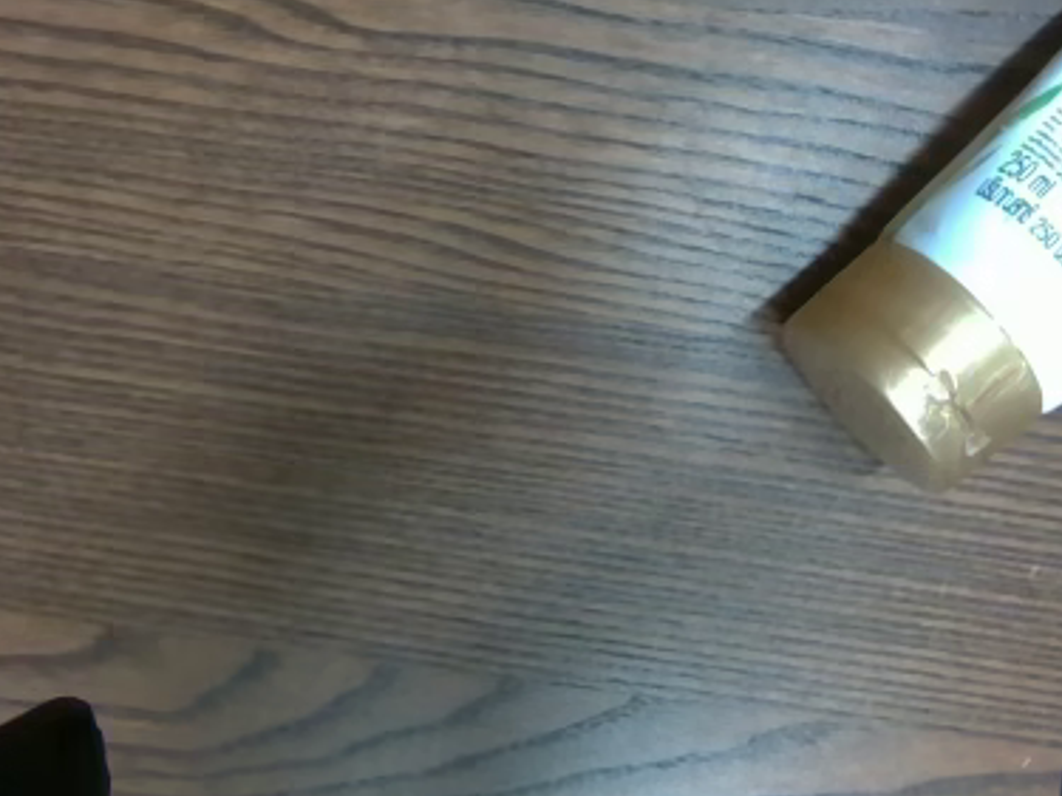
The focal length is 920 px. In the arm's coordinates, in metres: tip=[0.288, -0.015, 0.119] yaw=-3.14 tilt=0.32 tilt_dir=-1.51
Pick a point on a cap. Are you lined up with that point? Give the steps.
Cap: pixel (901, 352)
Spot straight below the gripper: (576, 495)
Offset right in the image ≈ 0.060 m
Offset up in the image ≈ 0.039 m
Image right, in the arm's axes = (cos(yaw), sin(yaw)) = (cos(-3.14), sin(-3.14)) = (-1.000, -0.002)
Image up, in the arm's axes = (-sin(yaw), cos(yaw)) = (0.002, -1.000)
Move = offset right × image right + offset up × image up = 0.060 × (-1.000, -0.002) + 0.039 × (0.002, -1.000) = (-0.060, -0.039) m
Target = tip + move = (0.288, -0.015) + (-0.060, -0.039) = (0.228, -0.054) m
Distance to move = √((-0.060)² + (-0.039)²) = 0.072 m
Lined up (within 0.02 m)? 0.072 ≥ 0.02, so no
